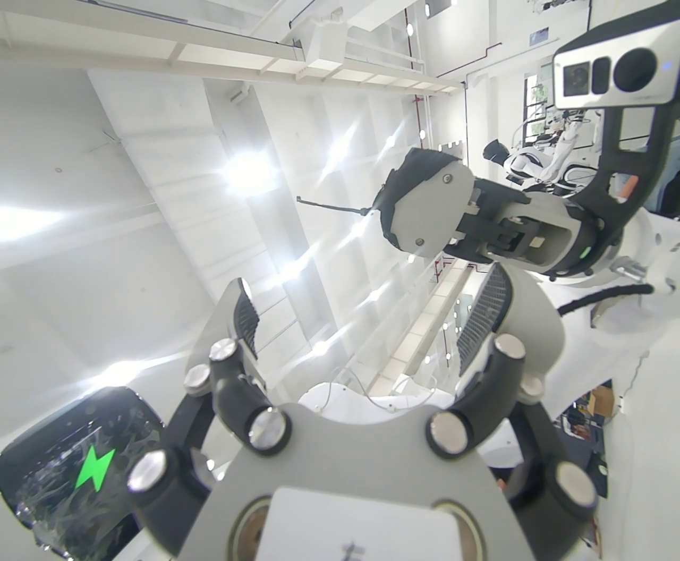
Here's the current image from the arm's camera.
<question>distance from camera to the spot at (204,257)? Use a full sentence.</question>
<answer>The distance between the lens and the spot at (204,257) is 101.2 inches.</answer>
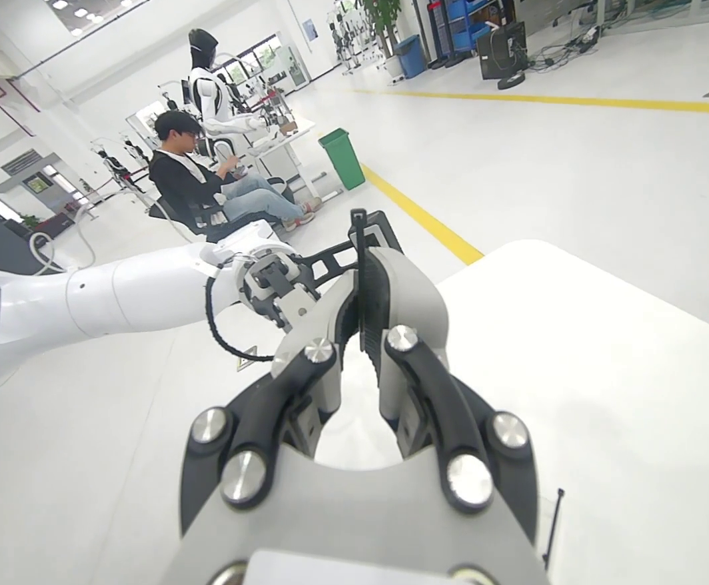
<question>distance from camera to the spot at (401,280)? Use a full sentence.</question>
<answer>The distance between the lens and the spot at (401,280) is 3.9 inches.</answer>
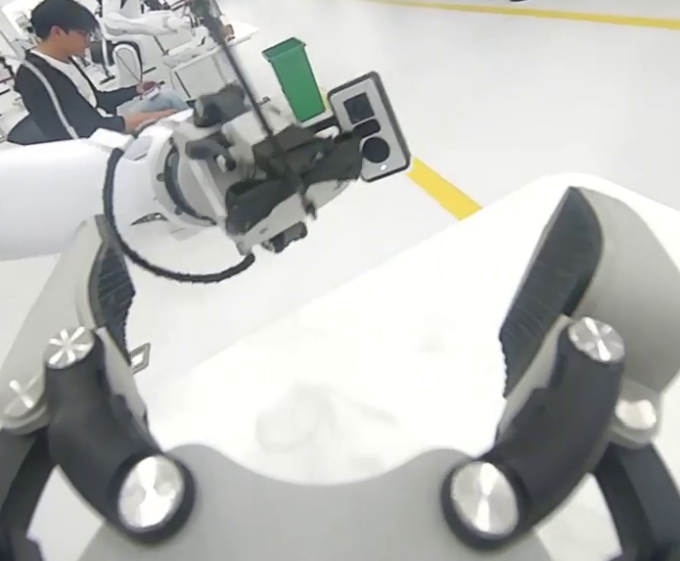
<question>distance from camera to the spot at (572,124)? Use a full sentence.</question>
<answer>The distance between the lens and the spot at (572,124) is 66.8 inches.</answer>
